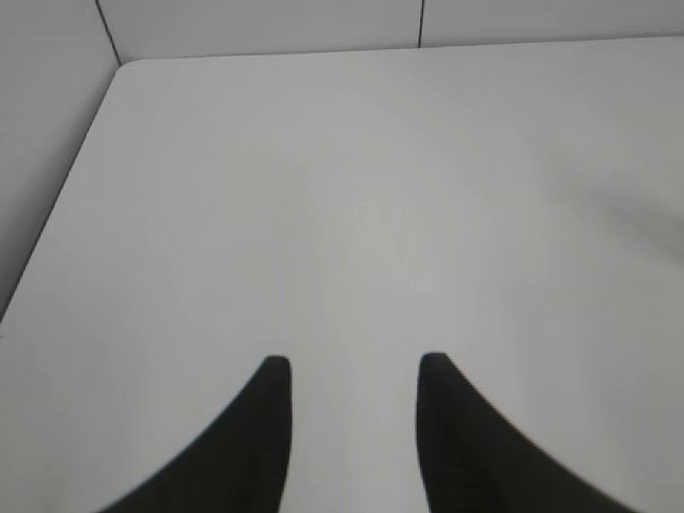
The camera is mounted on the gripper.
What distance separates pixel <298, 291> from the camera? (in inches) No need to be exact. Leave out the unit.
16

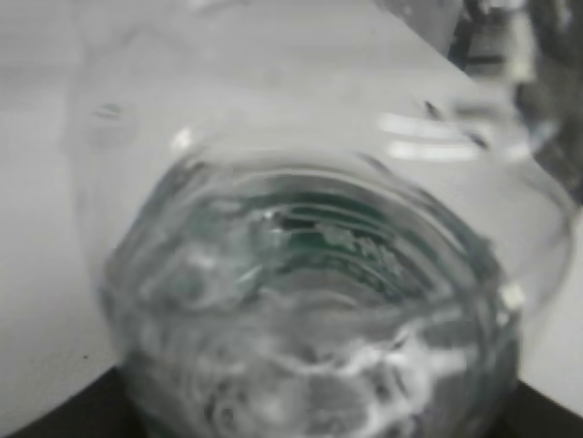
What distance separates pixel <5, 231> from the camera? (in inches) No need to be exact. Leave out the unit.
8

